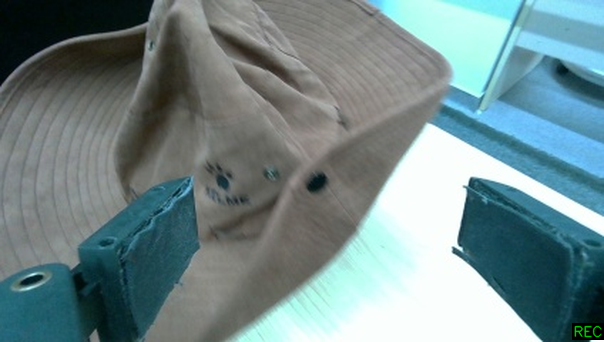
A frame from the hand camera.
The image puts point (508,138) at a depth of 1.37m.
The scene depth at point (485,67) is 1.36m.
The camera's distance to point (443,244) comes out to 0.40m.
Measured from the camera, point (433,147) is 0.52m away.
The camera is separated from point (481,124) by 1.44m.
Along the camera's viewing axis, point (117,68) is 0.30m out.
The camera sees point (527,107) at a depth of 1.50m.
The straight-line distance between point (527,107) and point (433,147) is 1.35m.
